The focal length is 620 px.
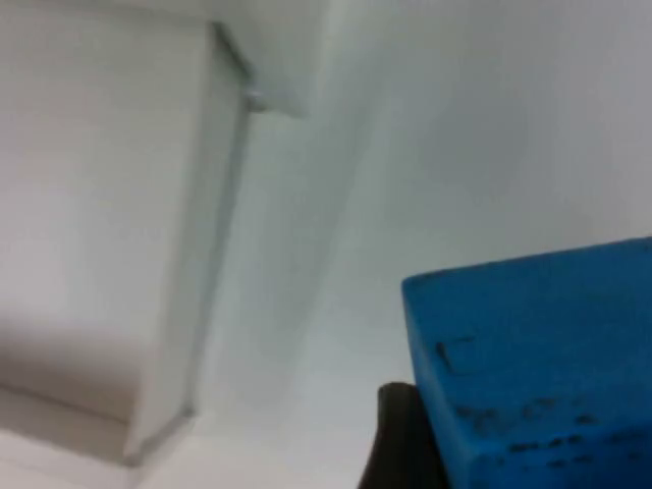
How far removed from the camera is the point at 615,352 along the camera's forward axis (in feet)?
0.259

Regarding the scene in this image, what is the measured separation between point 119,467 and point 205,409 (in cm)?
4.5

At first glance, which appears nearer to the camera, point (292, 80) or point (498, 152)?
point (292, 80)

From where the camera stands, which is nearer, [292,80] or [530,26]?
[292,80]

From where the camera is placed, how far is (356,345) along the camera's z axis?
0.300 m

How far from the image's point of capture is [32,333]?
12.35 inches

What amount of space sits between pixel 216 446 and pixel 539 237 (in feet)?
0.606

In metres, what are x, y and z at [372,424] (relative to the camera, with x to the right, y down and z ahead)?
(0.023, 0.077, 0.296)

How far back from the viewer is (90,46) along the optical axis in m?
0.322

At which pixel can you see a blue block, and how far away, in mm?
[530, 357], 81 mm

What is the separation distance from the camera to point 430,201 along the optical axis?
303 millimetres

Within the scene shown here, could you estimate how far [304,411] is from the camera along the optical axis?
300mm

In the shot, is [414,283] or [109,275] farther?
[109,275]

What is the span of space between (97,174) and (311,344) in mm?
139

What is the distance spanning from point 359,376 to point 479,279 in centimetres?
21.2

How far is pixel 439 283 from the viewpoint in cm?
9.4

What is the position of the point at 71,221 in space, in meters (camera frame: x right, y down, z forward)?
(-0.128, -0.021, 0.317)

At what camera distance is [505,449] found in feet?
0.240
